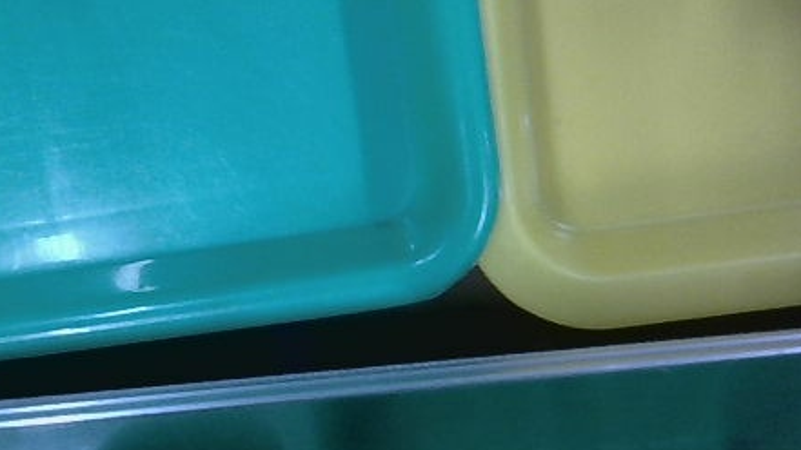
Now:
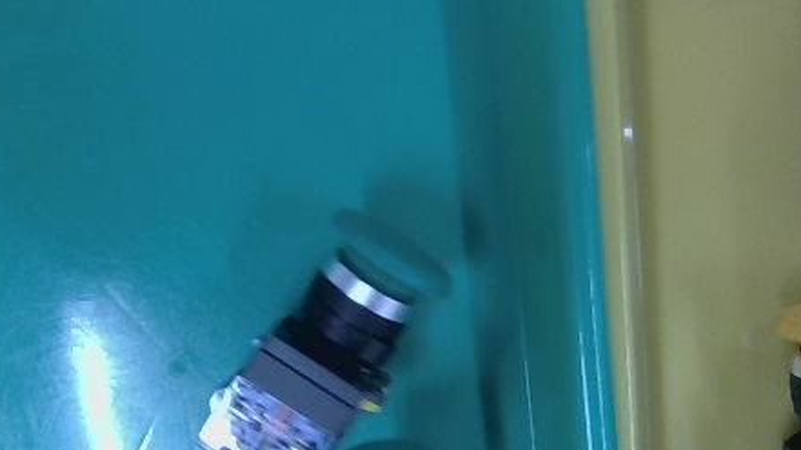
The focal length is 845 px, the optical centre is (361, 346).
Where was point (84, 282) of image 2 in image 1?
out of view
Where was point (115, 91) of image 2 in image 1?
out of view
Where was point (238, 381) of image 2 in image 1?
out of view
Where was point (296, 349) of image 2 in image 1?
out of view
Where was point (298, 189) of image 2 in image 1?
out of view
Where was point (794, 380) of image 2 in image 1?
out of view
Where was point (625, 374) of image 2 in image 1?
out of view
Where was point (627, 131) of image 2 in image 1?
out of view
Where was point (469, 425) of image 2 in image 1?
out of view
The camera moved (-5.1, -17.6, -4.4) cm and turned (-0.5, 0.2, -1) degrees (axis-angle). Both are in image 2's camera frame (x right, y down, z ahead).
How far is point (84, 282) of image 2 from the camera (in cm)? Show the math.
In image 1: out of view, so can't triangulate
Estimated depth ≈ 25.8 cm
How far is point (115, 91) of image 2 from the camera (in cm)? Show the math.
In image 1: out of view, so can't triangulate
Estimated depth ≈ 24.6 cm
